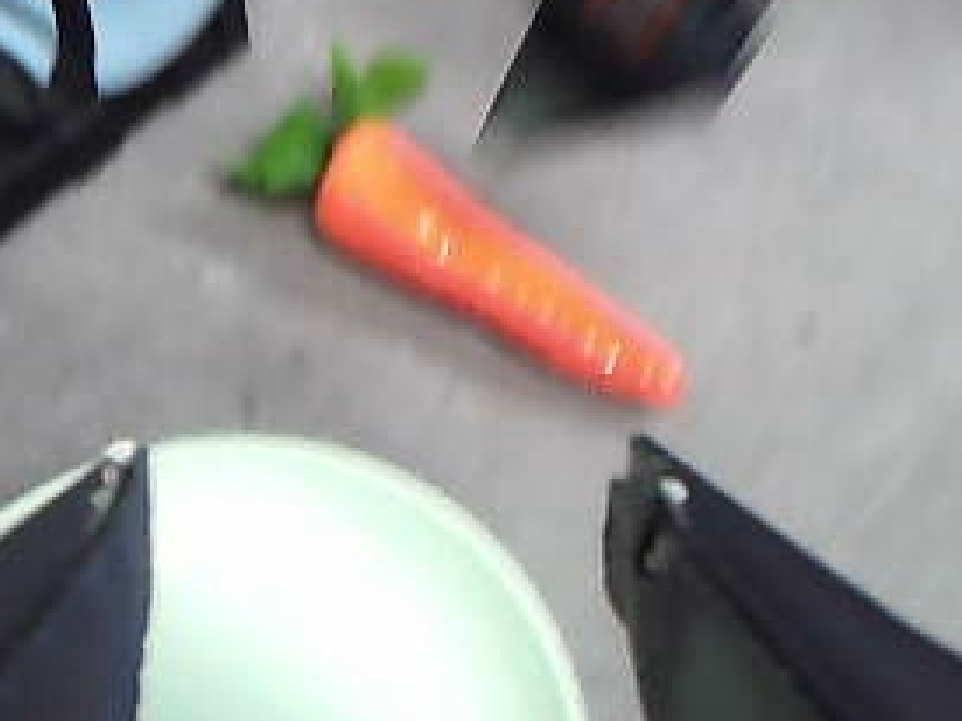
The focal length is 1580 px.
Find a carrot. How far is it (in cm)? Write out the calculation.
Position in the image: (397, 208)
Opposite edges: (301, 105), (674, 346)
Apparent size = √((674 - 301)² + (346 - 105)²) = 444 px
Physical size ≈ 15.8 cm
Depth = focal length × physical size / apparent size = 1580 × 15.8 / 444 = 56.2 cm
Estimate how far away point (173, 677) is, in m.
0.444
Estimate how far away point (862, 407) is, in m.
0.503
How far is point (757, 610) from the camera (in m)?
0.098
